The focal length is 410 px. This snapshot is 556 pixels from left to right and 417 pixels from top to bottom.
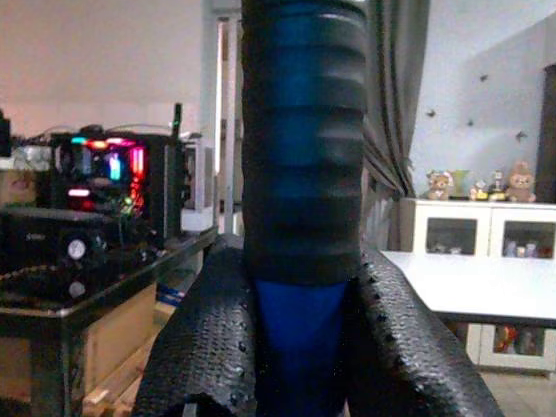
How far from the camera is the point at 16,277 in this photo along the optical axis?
100.6 centimetres

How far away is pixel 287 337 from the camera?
0.229 ft

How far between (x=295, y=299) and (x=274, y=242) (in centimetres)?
1.0

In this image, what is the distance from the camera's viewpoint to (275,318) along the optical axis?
2.71 inches

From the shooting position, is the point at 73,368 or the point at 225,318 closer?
the point at 225,318

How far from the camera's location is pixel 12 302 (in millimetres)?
856

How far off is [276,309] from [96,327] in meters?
1.024

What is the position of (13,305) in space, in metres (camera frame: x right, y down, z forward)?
(-0.567, 0.208, 0.840)

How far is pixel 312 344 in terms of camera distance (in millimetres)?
72

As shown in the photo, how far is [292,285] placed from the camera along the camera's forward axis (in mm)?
68

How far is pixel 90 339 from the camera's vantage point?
927 mm

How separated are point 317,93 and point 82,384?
102.2 cm

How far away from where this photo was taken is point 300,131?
0.213ft

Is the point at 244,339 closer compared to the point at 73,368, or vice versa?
the point at 244,339

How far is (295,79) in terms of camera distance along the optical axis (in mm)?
65

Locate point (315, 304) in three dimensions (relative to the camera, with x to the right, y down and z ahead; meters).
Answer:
(0.007, 0.017, 0.070)

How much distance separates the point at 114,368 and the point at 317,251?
1.156m

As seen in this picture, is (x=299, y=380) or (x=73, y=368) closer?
(x=299, y=380)

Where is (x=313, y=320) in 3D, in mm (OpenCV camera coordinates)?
(6, 20, 71)

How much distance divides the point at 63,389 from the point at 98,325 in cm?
16.9

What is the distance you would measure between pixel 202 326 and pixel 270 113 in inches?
1.36
